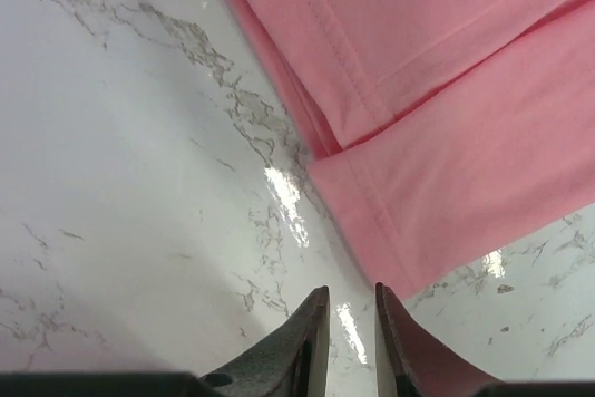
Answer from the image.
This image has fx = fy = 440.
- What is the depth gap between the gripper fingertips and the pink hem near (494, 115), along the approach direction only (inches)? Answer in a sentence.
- The remaining forward travel before the fingers are even with the pink hem near (494, 115) is 3.3 in.
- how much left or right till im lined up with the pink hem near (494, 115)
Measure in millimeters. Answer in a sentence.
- To be in line with the pink hem near (494, 115), the fingertips should slide 63 mm to the right.
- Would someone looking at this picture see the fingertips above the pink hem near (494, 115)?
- No.
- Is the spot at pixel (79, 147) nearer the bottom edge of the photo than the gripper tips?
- No.
